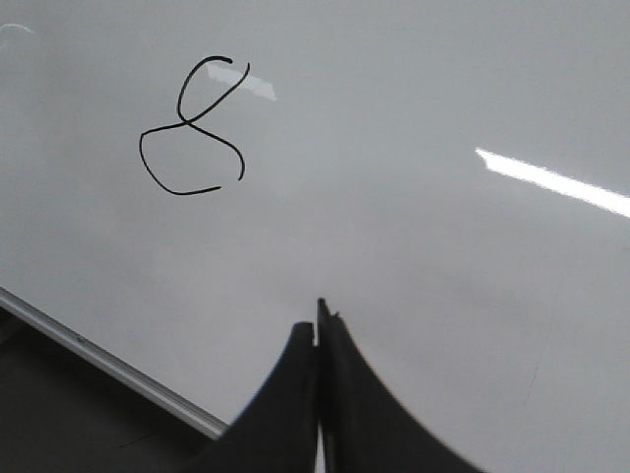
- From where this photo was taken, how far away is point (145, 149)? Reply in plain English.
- 419 mm.
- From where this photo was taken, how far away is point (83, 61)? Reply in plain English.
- 438 mm.
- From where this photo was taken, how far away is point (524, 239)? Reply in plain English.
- 312 mm.
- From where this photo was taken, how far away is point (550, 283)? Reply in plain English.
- 308 mm.
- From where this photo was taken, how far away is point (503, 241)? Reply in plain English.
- 317 mm.
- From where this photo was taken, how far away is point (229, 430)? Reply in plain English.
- 72 mm.
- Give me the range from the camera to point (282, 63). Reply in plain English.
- The depth is 370 mm.
